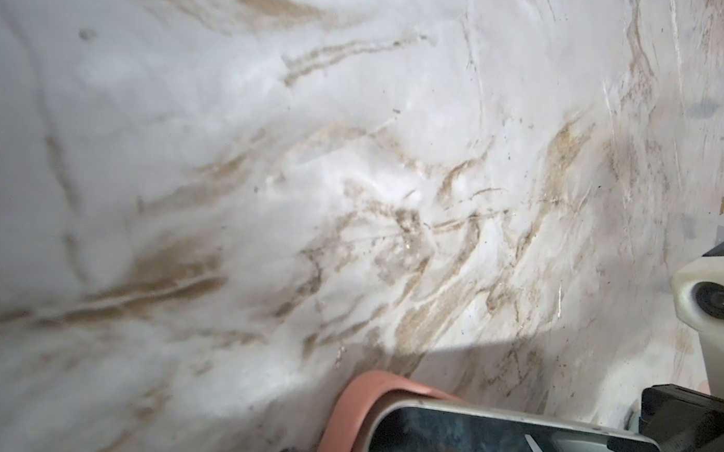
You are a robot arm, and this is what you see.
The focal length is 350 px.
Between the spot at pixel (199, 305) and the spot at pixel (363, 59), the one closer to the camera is the spot at pixel (199, 305).
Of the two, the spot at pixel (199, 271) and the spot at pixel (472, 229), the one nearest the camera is the spot at pixel (199, 271).
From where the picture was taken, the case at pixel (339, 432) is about 9.1 cm away.
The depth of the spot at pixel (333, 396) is 9.9 cm.
